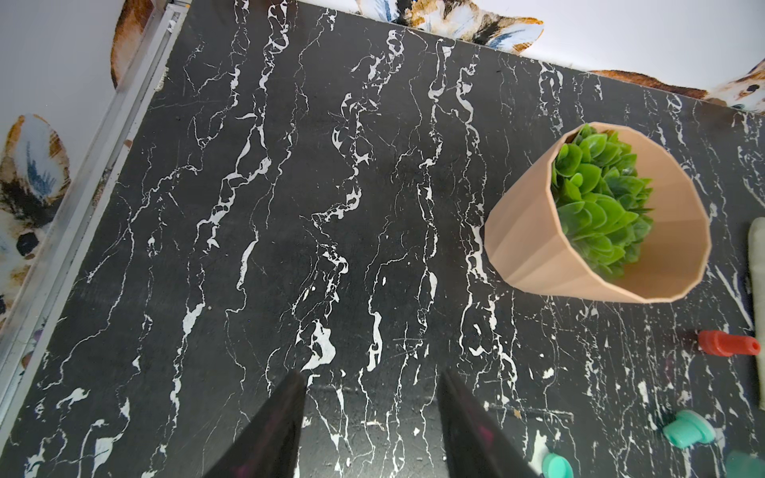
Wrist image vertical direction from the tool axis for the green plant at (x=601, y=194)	Up
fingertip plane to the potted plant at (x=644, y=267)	4.8 in
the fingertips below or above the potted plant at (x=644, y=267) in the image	Below
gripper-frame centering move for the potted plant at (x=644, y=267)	Right 8.8 in and down 1.4 in
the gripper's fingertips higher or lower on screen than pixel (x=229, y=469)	Higher
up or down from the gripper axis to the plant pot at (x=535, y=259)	Down
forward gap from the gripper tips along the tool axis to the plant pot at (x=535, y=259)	4.8 in
